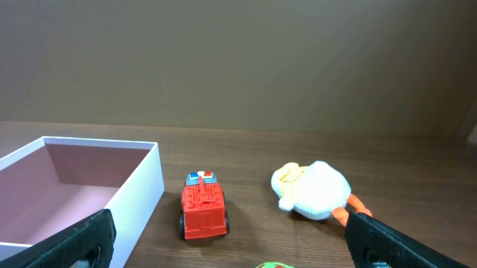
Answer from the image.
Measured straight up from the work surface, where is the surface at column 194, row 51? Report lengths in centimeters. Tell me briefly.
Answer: It's 19.5 cm up.
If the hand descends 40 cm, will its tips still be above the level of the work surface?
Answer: No
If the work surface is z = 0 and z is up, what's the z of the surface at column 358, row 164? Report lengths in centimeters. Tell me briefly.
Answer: Its height is 0.0 cm.
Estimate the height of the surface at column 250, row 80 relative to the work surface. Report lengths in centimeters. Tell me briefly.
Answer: It's 13.0 cm up.
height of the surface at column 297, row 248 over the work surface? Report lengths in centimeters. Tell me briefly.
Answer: It's 0.0 cm up.
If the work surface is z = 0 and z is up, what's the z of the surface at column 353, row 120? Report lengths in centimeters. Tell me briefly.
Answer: Its height is 4.1 cm.
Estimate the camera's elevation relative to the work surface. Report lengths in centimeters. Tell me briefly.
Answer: The camera is at 26.1 cm.
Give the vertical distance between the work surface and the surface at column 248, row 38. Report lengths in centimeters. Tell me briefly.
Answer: Its height is 22.5 cm.
